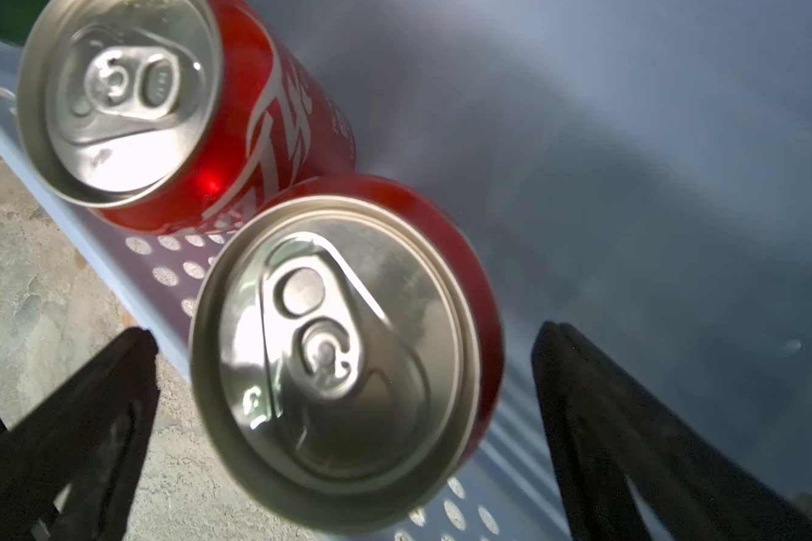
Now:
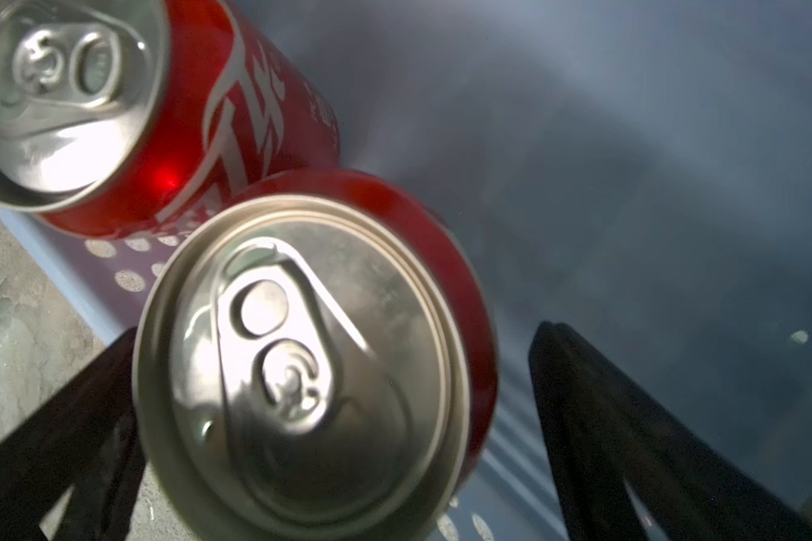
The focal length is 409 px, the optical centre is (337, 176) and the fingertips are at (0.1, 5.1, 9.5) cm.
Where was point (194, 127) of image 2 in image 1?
[239, 137]
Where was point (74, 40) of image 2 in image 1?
[139, 61]
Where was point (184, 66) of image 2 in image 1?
[234, 84]
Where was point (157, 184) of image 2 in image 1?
[203, 186]
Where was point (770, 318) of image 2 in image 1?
[766, 324]
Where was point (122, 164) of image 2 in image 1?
[180, 168]
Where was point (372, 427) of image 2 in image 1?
[395, 394]
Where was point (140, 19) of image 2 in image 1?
[196, 43]
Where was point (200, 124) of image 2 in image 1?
[244, 134]
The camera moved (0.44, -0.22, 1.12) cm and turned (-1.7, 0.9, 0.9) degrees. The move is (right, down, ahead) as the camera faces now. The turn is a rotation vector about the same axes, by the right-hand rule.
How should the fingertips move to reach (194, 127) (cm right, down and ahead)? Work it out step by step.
Same point in image 1: (239, 137)
Lens distortion: small
Corrected for the turn = (239, 137) rotated by (1.7, -0.9, -0.9) degrees = (231, 126)
Disparity in x = 231 - 194 = 37 px
Pixels from centre = 231 - 337 = -106 px
Depth = (focal length · move right - pixels from centre · move ahead) / disparity = (409 · 0.44 - (-106) · 1.12) / 37 = (179.96 - (-118.72)) / 37 = 298.68 / 37 = 8.1 cm
Right of the camera = (x - centre x) · depth / focal length = (194 - 337) · 8.1 / 409 = -2.8 cm
Down from the camera = (y - centre y) · depth / focal length = (127 - 176) · 8.1 / 409 = -1.0 cm
Offset = (right, down, depth) - fingertips = (-2.8, -1.0, 8.1) - (0.1, 5.1, 9.5) = (-2.9, -6.1, -1.4) cm
Would the fingertips close on that exact spot? no
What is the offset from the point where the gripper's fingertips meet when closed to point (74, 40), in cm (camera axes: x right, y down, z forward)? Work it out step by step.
Same point in image 1: (139, 61)
Lens distortion: small
Corrected for the turn = (139, 61) rotated by (1.7, -0.9, -0.9) degrees = (127, 50)
Disparity in x = 127 - 74 = 53 px
Pixels from centre = 127 - 337 = -210 px
Depth = (focal length · move right - pixels from centre · move ahead) / disparity = (409 · 0.44 - (-210) · 1.12) / 53 = (179.96 - (-235.2)) / 53 = 415.16 / 53 = 7.8 cm
Right of the camera ≈ -5.0 cm
Down from the camera ≈ -2.4 cm
Offset = (right, down, depth) - fingertips = (-5.0, -2.4, 7.8) - (0.1, 5.1, 9.5) = (-5.1, -7.5, -1.7) cm
Would the fingertips close on that exact spot? no
